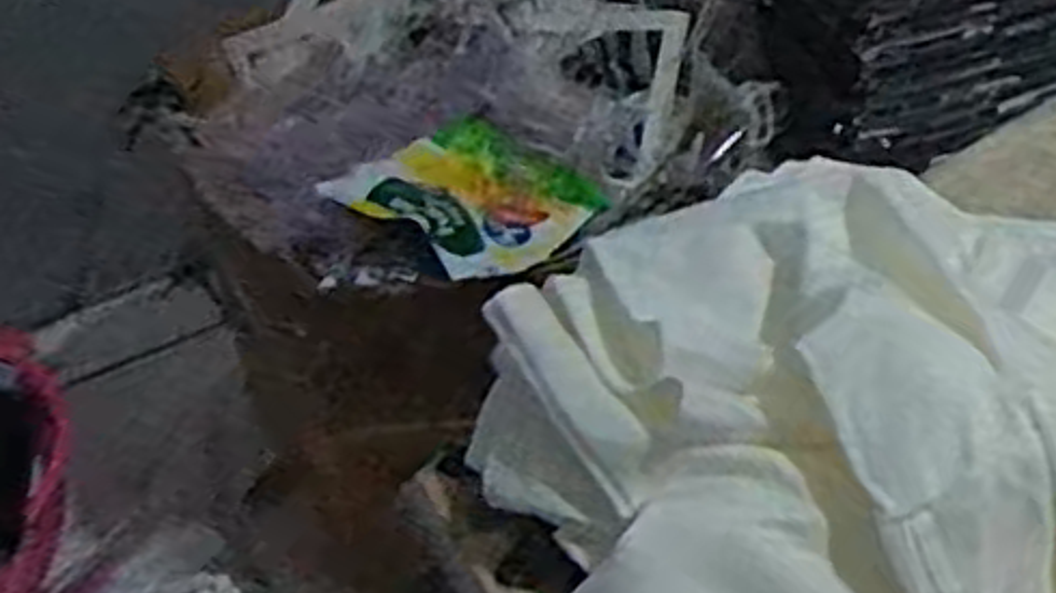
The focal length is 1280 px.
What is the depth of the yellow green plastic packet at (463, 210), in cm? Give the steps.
Opposite edges: (319, 186), (607, 207)
Actual span ≈ 16.2 cm
Span in the image = √((607 - 319)² + (207 - 186)²) = 289 px
Distance = focal length × actual span / span in the image = 1280 × 16.2 / 289 = 71.8 cm
